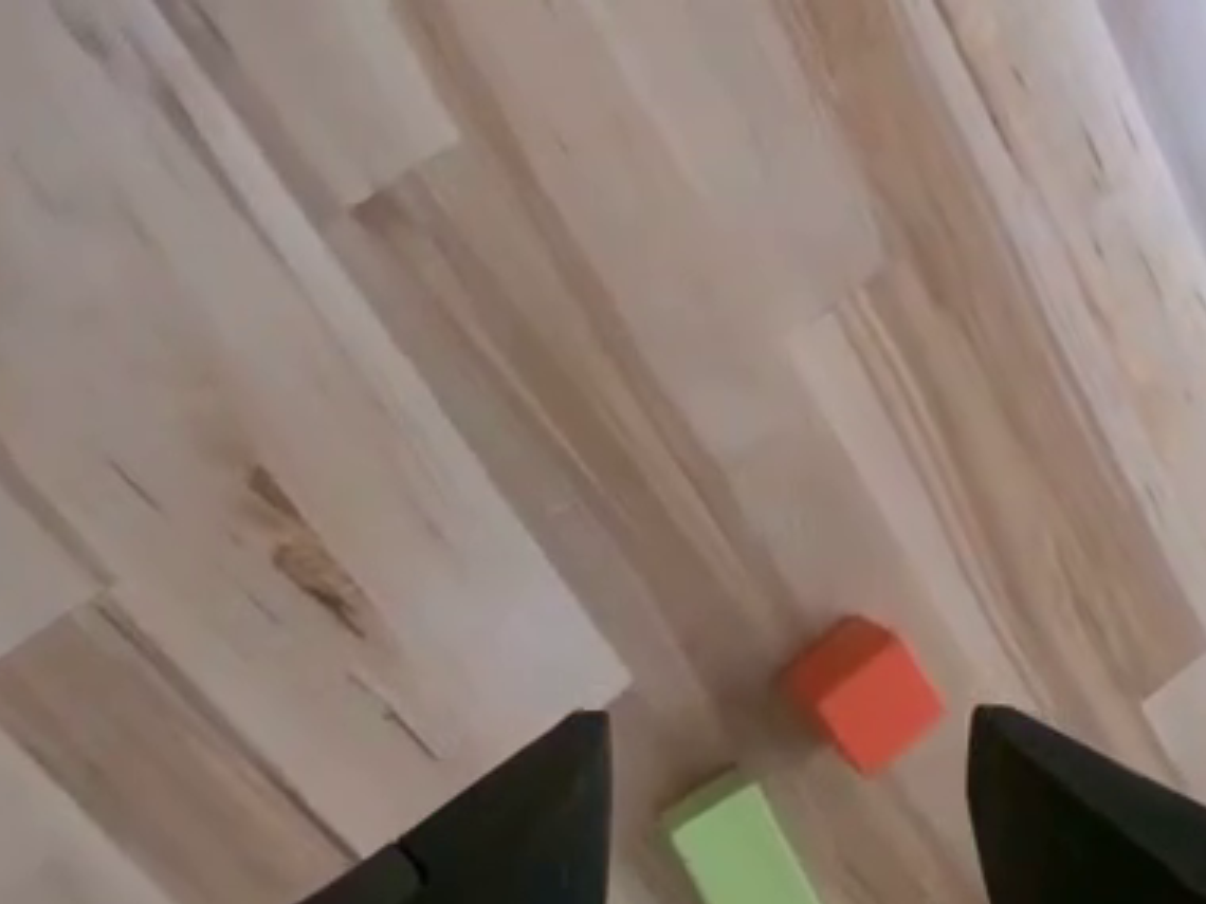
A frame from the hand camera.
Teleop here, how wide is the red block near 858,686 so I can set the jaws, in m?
Best guess: 0.040 meters.

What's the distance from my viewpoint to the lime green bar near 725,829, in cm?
Its depth is about 29.3 centimeters.

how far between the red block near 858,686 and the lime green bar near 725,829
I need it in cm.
I get 5.7 centimeters.

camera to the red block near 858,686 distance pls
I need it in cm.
Somewhere near 28.0 centimeters.

